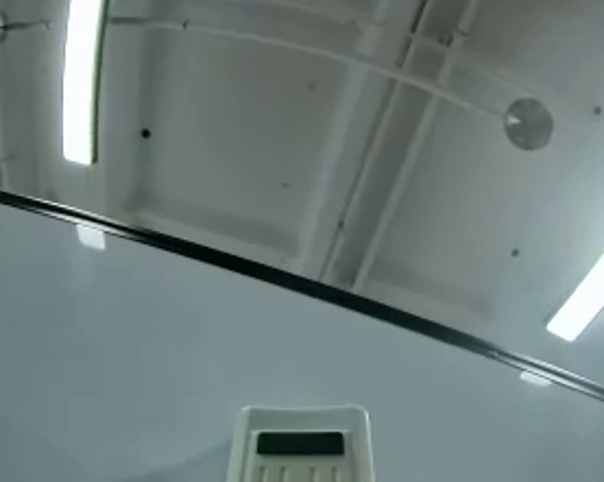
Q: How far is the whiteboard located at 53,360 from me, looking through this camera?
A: Estimated at 14.0 centimetres.
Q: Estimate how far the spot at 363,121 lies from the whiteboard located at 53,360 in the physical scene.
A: approx 180.2 centimetres
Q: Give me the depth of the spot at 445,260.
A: About 217.6 centimetres from the camera.
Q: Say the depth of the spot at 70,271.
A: Around 21.0 centimetres.
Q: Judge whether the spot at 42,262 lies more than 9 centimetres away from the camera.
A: Yes
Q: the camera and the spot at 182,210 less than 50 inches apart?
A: No
